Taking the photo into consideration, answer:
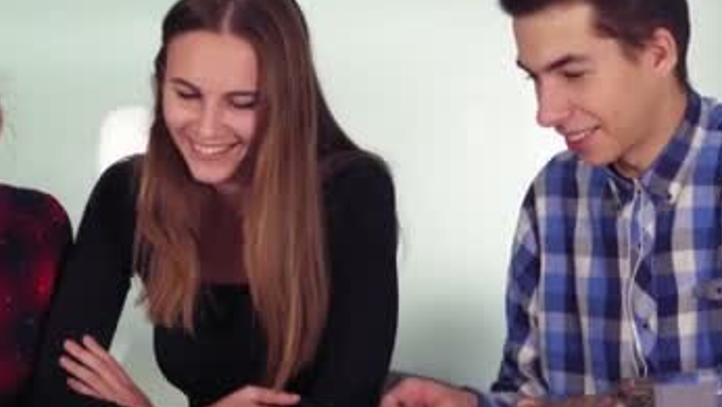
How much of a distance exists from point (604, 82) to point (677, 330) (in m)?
0.31

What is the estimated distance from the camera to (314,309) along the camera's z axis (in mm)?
2012

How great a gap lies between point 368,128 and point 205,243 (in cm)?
146

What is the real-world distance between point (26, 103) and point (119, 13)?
300 mm

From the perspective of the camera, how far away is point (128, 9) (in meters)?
3.69

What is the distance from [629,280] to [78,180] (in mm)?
1989

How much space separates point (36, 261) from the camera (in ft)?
6.84

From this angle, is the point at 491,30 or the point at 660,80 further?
the point at 491,30

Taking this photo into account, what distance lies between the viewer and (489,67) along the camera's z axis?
11.7 ft

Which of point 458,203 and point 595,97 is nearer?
point 595,97

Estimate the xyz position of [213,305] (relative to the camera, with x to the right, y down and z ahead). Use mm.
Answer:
(-189, 131, 2084)

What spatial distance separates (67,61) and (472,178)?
96cm

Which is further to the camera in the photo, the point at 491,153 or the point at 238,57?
the point at 491,153

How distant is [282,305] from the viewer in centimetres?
202

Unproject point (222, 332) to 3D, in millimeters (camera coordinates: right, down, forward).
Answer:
(-179, 167, 2100)

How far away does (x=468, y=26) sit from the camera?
3.56 meters

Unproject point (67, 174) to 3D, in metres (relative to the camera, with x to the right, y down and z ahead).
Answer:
(-0.67, -0.07, 3.70)

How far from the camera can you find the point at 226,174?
2.04 m

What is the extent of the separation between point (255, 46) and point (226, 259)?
0.29 metres

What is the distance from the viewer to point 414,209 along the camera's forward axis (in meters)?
3.54

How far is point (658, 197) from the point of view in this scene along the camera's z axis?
1932 millimetres
